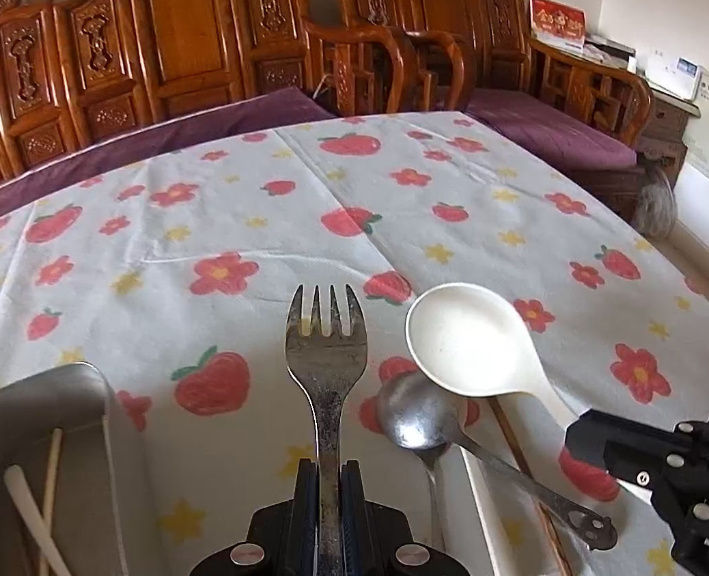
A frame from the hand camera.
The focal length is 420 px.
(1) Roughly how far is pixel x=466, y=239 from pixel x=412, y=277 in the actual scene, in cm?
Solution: Approx. 8.1 cm.
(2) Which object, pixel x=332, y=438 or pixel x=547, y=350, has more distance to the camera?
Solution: Pixel x=547, y=350.
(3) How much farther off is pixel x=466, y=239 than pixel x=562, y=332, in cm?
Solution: Approx. 8.2 cm.
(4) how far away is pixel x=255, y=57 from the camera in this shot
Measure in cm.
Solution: Approx. 105.0 cm.
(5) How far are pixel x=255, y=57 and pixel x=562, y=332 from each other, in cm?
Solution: Approx. 111.6 cm.
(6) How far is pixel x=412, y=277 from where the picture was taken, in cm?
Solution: Approx. 32.5 cm.
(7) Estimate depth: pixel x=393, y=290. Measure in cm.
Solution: Approx. 31.2 cm.
